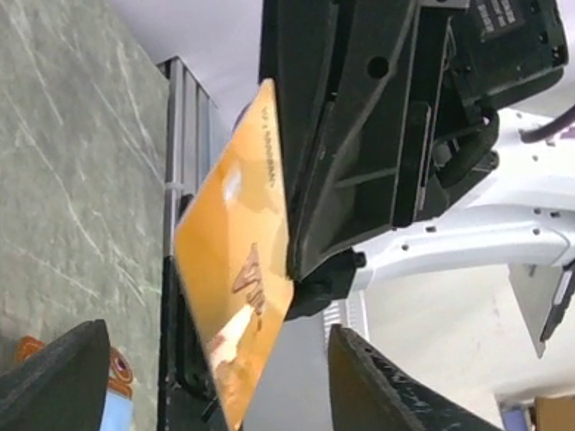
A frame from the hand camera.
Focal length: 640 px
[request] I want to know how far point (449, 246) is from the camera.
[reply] 51.8 cm
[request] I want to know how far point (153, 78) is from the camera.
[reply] 64.9 cm
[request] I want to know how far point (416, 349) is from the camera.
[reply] 202.9 cm
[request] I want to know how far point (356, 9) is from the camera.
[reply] 23.2 cm
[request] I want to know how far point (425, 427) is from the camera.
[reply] 8.5 cm
